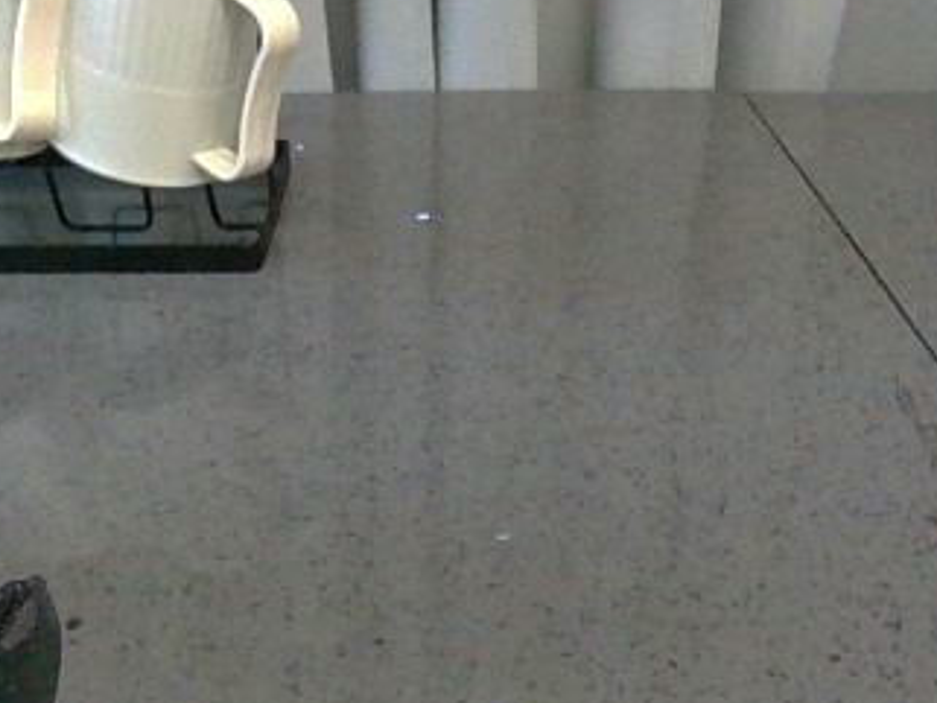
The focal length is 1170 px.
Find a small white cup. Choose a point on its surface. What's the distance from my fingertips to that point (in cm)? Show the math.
Where the fingertips would meet: pixel (489, 601), depth: about 10.0 cm
Small white cup: pixel (179, 42), depth: about 43.5 cm
Forward = object depth - fingertip depth = 43.5 - 10.0 = 33.5 cm
Right of the fingertips: about -9.0 cm
Down from the fingertips: about -13.5 cm
Distance = sqrt(forward^2 + right^2 + down^2) = sqrt(33.5^2 + (-9.0)^2 + (-13.5)^2) = 37.2 cm
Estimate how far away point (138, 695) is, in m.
0.30
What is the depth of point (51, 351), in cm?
45.6
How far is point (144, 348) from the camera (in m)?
0.46
